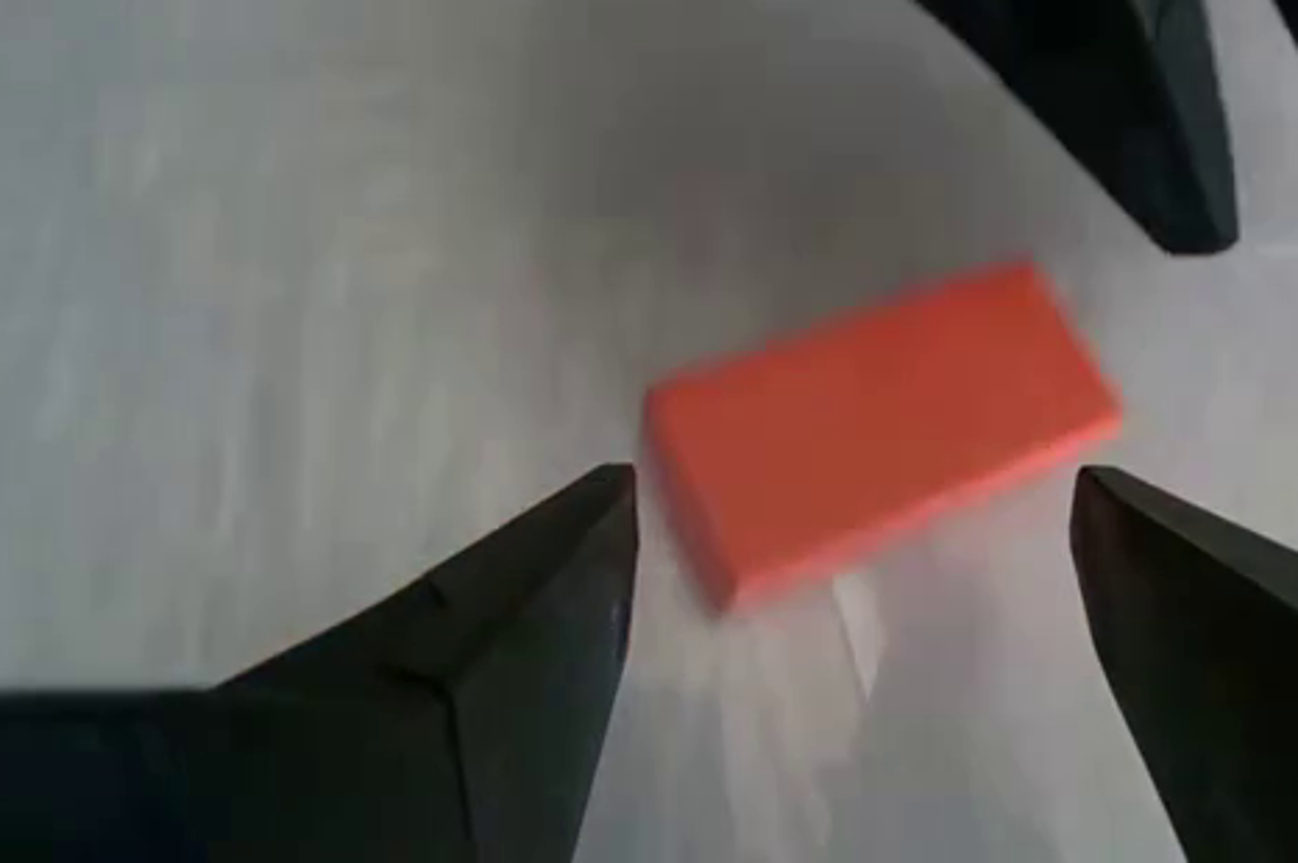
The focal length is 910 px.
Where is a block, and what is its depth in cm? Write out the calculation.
Position in the image: (881, 430)
Endpoints: (829, 321), (921, 524)
Apparent size = √((921 − 829)² + (524 − 321)²) = 223 px
Real size ≈ 3.2 cm
Depth = focal length × real size / apparent size = 910 × 3.2 / 223 = 13.1 cm
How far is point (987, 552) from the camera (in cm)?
13.3
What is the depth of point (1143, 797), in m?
0.122
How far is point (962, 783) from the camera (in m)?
0.119
